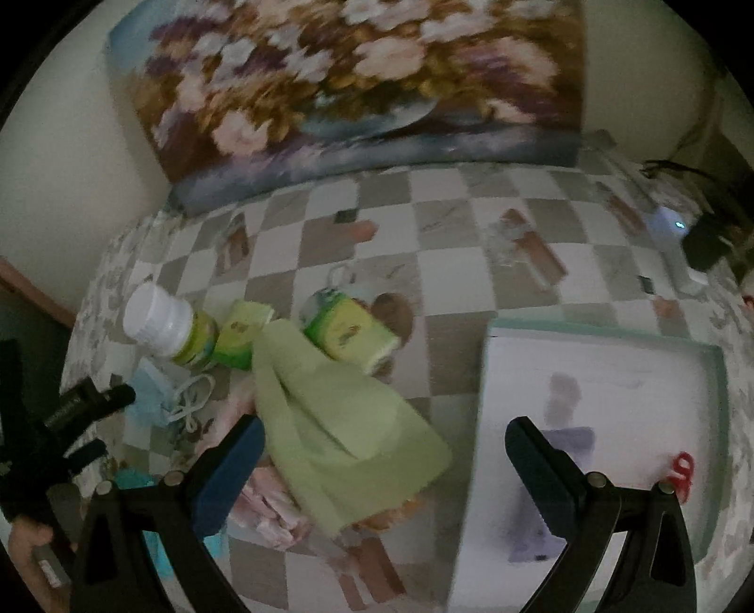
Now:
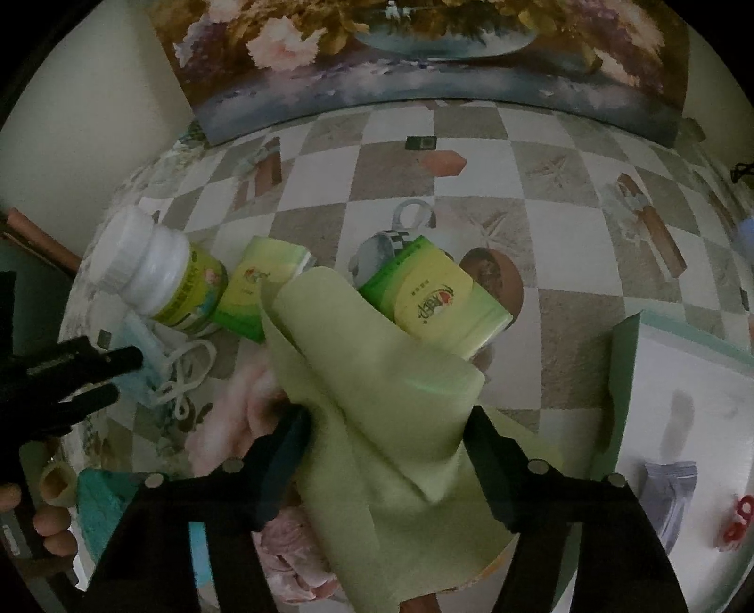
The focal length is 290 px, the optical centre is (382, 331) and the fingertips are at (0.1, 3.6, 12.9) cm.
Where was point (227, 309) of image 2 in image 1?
[221, 350]
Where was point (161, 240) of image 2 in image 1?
[175, 308]
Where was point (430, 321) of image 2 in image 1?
[346, 347]
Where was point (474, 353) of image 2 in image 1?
[376, 365]
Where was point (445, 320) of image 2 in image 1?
[355, 345]
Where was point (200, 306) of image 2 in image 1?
[203, 349]
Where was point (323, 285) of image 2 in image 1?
[280, 331]
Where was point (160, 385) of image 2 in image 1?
[173, 409]
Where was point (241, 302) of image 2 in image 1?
[231, 345]
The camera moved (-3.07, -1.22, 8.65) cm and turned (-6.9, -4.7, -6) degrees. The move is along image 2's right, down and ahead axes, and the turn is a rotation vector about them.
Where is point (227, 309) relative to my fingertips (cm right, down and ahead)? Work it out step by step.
Match in image 1: (221, 350)
Lens distortion: too large to triangulate
Depth by eye ≈ 16.2 cm
Right of the camera ≈ -9.6 cm
Down from the camera ≈ -1.4 cm
From the fingertips = (right, down, depth) − fingertips = (-9.6, -1.4, 16.2) − (0.1, 3.6, 12.9) = (-9.7, -5.0, 3.3) cm
Between the fingers? no
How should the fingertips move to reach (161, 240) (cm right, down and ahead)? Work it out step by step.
Match in image 1: (175, 308)
Lens distortion: large, but it mostly cancels out here
With the camera's turn undone = (175, 308) rotated by (6.9, 4.7, 6) degrees = (210, 255)
Disparity in x = 210 − 161 = 49 px
Pixels from centre = 210 − 382 = -172 px
Depth = (focal length × move right − pixels from centre × move ahead) / disparity = (290 × (-3.07) − (-172) × 8.65) / 49 = (-890.3 − (-1487.8)) / 49 = 597.5 / 49 = 12.2 cm
Right of the camera ≈ -12.4 cm
Down from the camera ≈ -5.2 cm
From the fingertips = (right, down, depth) − fingertips = (-12.4, -5.2, 12.2) − (0.1, 3.6, 12.9) = (-12.5, -8.8, -0.7) cm
Between the fingers? no
